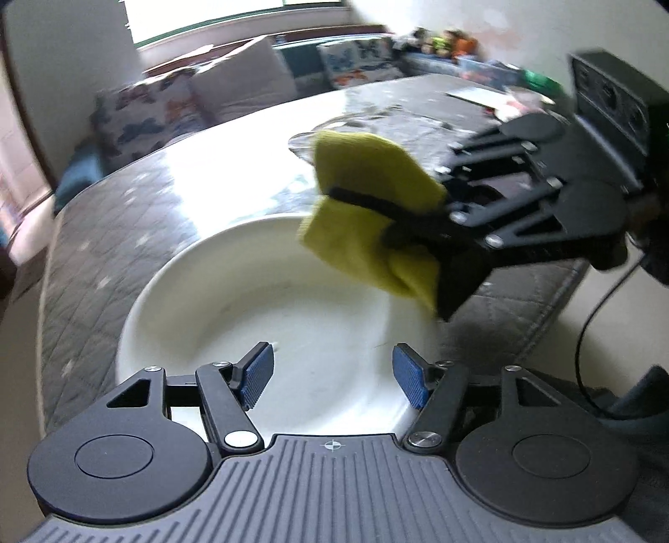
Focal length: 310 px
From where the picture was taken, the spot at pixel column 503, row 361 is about 20.6 cm away.
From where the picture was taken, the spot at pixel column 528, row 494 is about 3.6 cm away.
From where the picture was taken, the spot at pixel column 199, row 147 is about 53.3 cm away.
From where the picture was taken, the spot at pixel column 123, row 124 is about 122.4 cm away.
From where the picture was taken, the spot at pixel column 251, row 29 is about 196.2 cm away.
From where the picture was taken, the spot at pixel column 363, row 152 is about 18.5 cm away.
